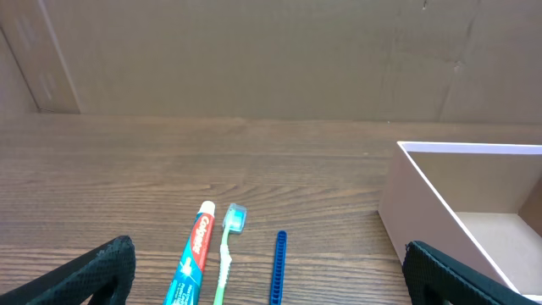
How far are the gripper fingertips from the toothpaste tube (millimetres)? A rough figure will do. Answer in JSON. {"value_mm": 191}
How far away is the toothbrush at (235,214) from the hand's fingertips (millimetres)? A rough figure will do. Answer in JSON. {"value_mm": 245}
